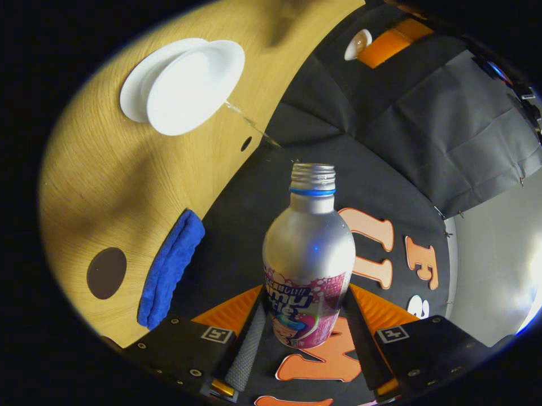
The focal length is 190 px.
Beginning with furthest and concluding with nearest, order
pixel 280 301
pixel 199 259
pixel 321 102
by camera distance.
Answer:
pixel 321 102, pixel 199 259, pixel 280 301

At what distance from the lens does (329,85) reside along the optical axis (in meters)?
0.638

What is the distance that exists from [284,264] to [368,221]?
23.00 inches

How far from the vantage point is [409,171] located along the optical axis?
75.8 cm

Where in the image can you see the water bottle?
[308,265]

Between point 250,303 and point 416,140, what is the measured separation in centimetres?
97.8

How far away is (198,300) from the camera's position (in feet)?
1.278

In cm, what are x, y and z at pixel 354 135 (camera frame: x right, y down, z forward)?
(37.0, -36.4, 72.5)

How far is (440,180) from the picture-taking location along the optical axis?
73.1cm

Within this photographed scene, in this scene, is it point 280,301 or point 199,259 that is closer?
point 280,301

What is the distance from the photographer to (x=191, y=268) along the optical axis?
43.5 cm

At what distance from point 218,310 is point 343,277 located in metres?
0.084

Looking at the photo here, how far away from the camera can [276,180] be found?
0.597 m

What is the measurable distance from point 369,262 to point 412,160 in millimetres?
668

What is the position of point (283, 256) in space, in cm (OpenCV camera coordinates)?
(0.6, 3.3, 9.4)

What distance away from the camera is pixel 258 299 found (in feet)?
0.379

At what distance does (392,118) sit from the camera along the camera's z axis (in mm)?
624

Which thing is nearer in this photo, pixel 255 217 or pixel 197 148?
pixel 197 148
